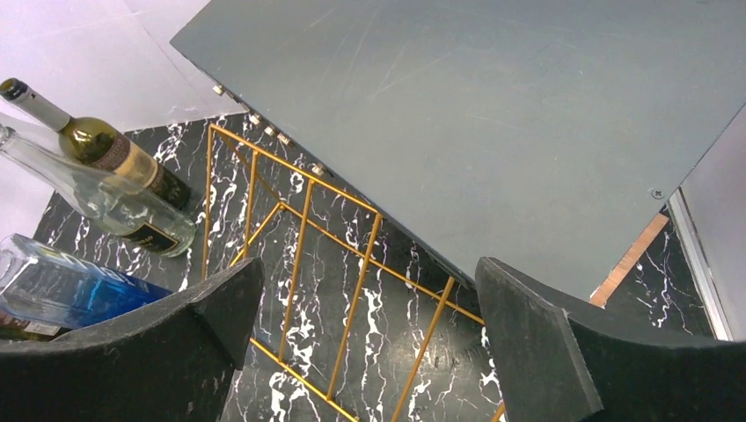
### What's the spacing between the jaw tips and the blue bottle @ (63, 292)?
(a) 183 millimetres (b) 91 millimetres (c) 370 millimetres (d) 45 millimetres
c

